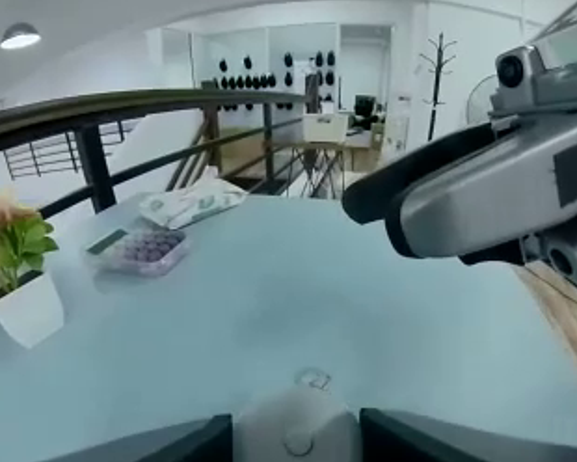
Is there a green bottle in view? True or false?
False

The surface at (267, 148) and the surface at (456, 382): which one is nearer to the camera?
The surface at (456, 382)

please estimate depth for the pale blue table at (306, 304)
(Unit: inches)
11 inches

